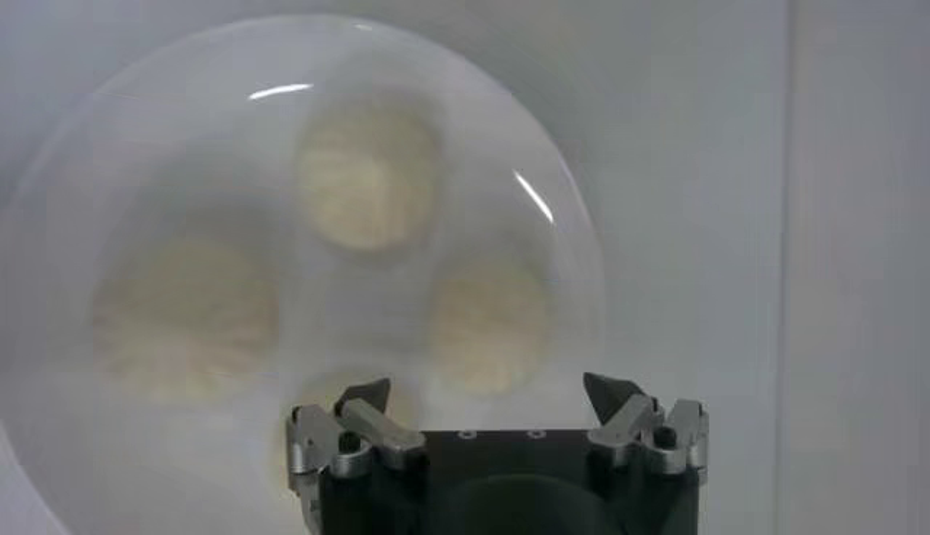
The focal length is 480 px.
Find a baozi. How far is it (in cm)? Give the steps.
Location: (490, 326)
Edge pixels: (489, 258), (489, 394)
Size in pixels = 394 - 258 = 136 px
Physical size ≈ 8.6 cm
Depth = focal length × physical size / size in pixels = 480 × 8.6 / 136 = 30.4 cm
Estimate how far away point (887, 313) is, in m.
0.438
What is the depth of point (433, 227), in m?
0.291
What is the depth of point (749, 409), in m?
0.390
